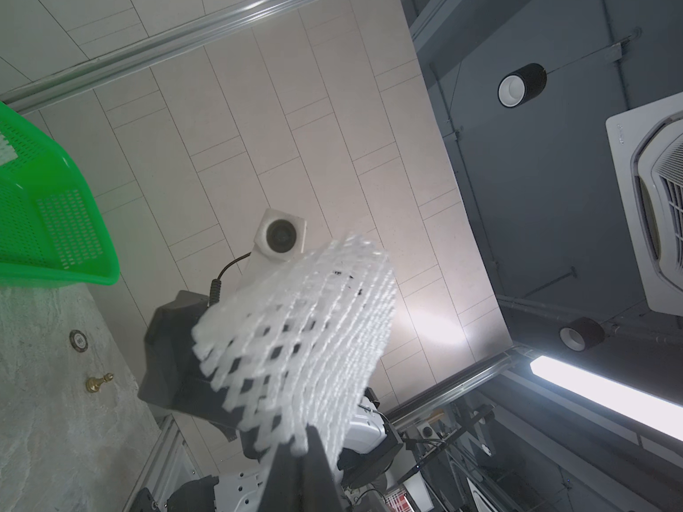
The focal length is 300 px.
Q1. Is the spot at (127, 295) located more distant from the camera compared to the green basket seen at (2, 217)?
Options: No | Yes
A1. Yes

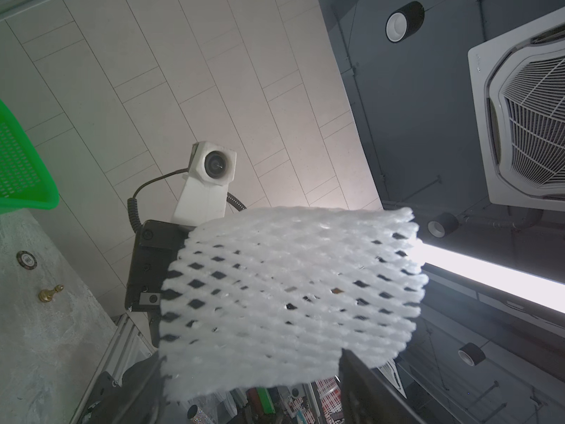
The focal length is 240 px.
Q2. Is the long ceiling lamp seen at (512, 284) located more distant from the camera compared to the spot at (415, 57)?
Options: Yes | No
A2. No

